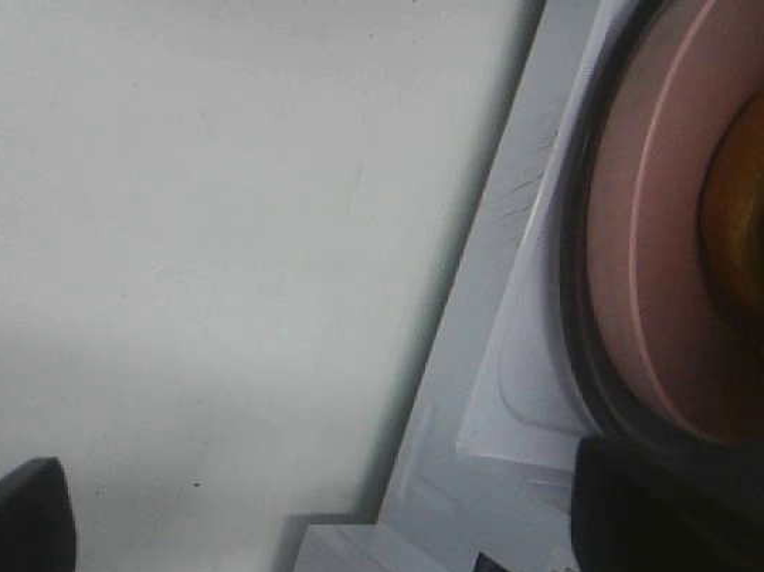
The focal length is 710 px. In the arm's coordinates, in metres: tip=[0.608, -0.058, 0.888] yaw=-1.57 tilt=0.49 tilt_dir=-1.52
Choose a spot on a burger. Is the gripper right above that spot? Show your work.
Burger: at (737, 213)
Where the gripper would land: (110, 289)
Gap right in the image ~ 0.242 m
Gap up in the image ~ 0.013 m
Image right, in the arm's axes = (cos(yaw), sin(yaw)) = (cos(-1.57), sin(-1.57)) = (0.001, -1.000)
Image up, in the arm's axes = (-sin(yaw), cos(yaw)) = (1.000, 0.001)
Move = gap right * image right + gap up * image up = 0.242 * (0.001, -1.000) + 0.013 * (1.000, 0.001) = (0.013, -0.242) m
Goal = tip + move = (0.608, -0.058) + (0.013, -0.242) = (0.621, -0.300) m
Distance to move = sqrt(0.013**2 + (-0.242)**2) = 0.242 m
Lined up (within 0.02 m)? 0.242 >= 0.02, so no
